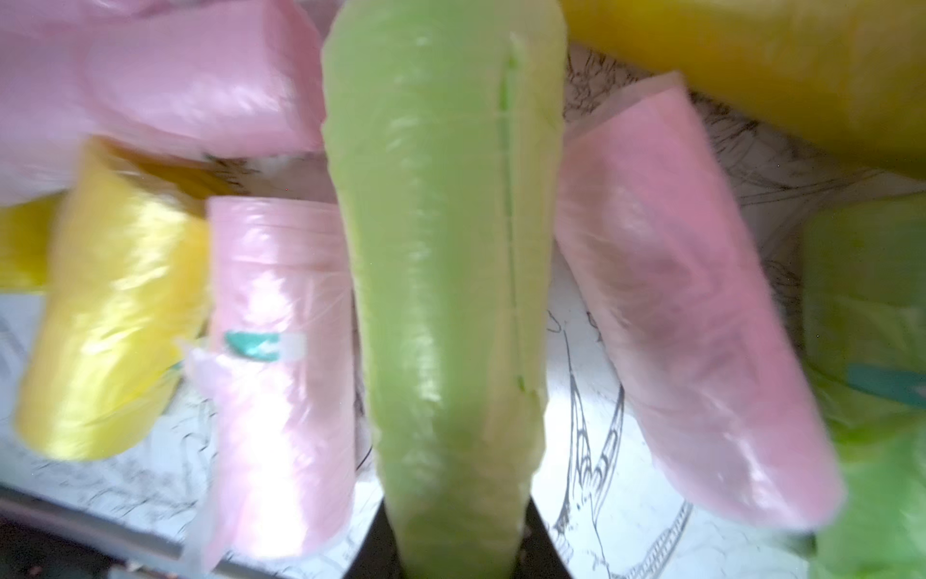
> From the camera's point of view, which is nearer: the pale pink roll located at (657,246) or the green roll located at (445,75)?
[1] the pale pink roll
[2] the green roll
2
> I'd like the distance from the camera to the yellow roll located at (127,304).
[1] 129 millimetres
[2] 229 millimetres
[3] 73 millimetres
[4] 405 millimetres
1
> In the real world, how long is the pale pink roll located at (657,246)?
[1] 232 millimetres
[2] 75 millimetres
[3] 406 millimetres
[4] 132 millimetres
4
